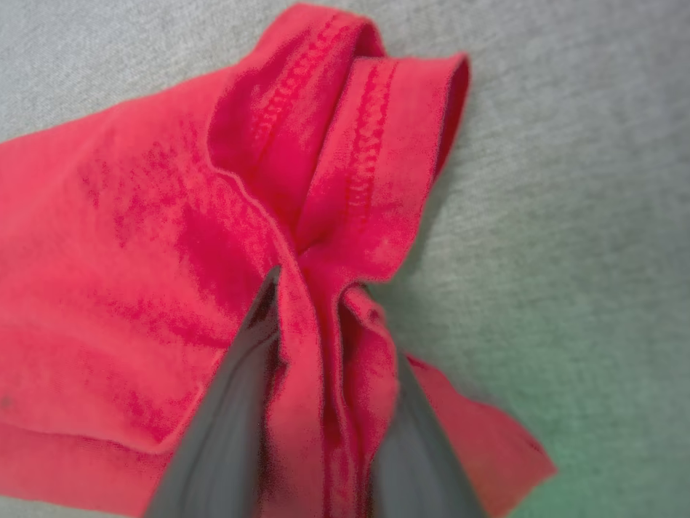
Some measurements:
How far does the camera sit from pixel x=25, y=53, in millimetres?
About 141 millimetres from the camera.
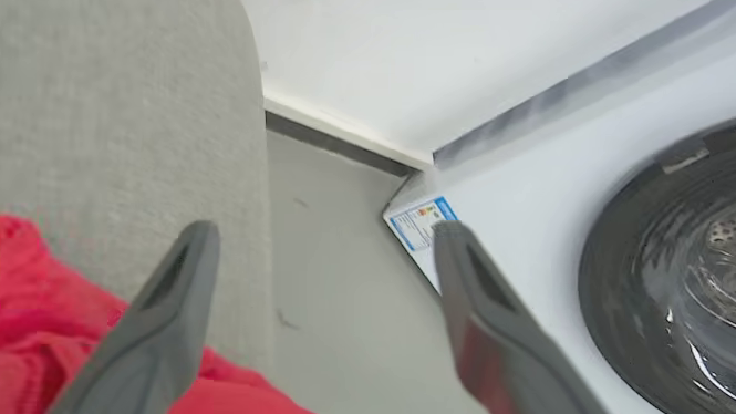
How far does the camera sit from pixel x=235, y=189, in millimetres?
About 278 millimetres from the camera.
